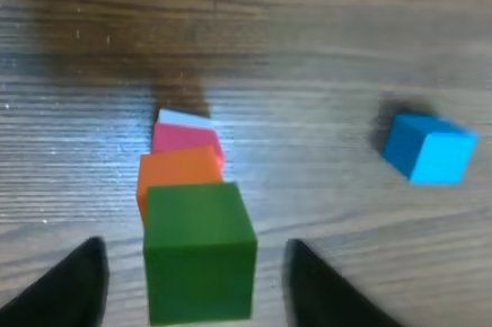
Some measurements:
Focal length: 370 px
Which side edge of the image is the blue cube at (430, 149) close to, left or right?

right

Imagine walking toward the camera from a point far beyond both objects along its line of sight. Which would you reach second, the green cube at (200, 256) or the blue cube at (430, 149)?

the green cube

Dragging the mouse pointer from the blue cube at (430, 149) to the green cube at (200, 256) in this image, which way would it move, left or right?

left

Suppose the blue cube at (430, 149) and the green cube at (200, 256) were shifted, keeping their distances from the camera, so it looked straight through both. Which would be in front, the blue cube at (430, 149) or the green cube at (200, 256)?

the green cube

